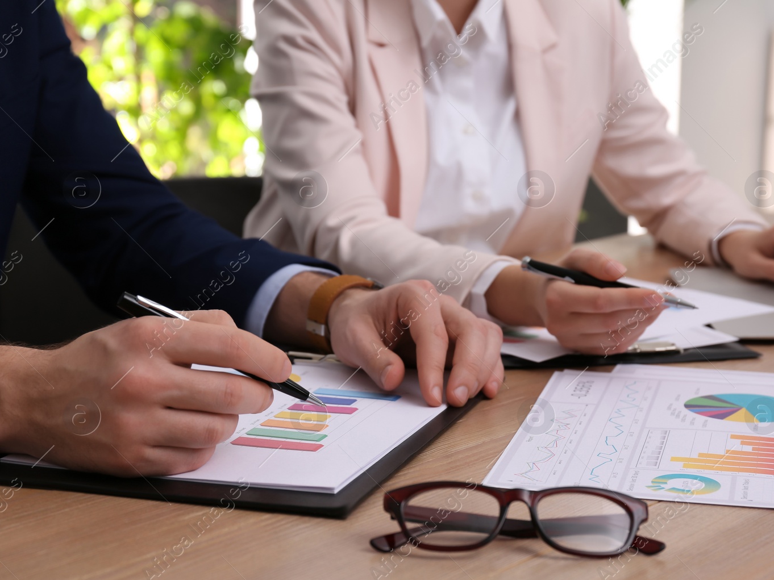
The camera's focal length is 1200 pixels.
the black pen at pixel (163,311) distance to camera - 68.5 centimeters
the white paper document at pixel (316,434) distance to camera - 71.8 centimeters
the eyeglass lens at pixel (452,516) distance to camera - 62.0 centimeters
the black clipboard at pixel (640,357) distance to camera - 90.0 centimeters
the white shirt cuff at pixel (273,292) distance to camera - 93.3 centimeters
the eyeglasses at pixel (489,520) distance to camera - 61.5 centimeters
